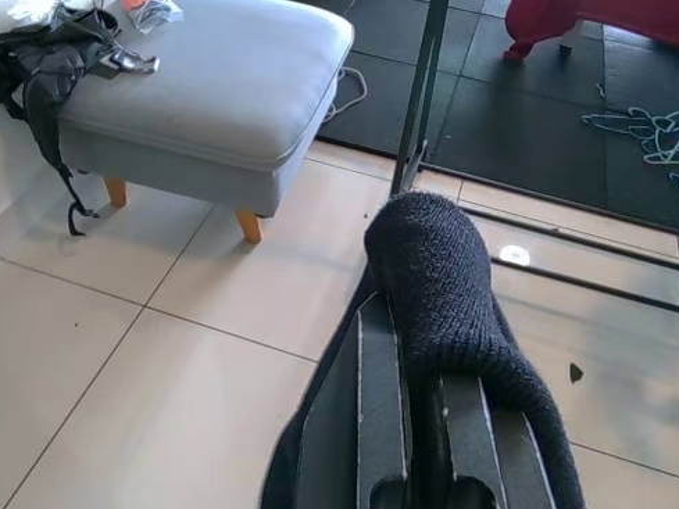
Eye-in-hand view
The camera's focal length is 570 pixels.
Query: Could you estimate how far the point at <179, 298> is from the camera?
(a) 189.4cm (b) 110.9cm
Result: b
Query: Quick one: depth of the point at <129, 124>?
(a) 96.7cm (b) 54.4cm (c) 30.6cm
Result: a
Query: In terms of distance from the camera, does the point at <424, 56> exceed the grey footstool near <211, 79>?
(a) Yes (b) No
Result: b
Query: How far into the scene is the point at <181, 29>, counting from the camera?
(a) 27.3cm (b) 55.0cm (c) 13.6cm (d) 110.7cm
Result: d
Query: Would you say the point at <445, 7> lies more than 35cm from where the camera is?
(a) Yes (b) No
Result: a
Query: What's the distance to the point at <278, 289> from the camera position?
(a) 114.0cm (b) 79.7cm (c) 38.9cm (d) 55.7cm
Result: a
